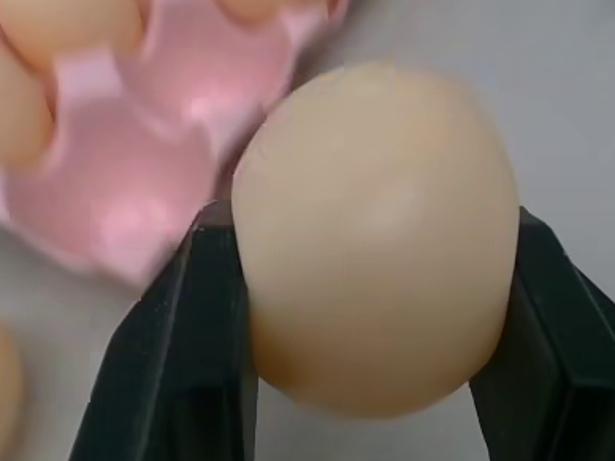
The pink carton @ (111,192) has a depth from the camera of 158 millimetres.
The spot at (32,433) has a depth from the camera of 136 millimetres.
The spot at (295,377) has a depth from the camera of 75 millimetres.
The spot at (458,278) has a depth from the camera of 69 millimetres.
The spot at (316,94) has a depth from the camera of 76 millimetres.
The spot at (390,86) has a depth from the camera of 74 millimetres.
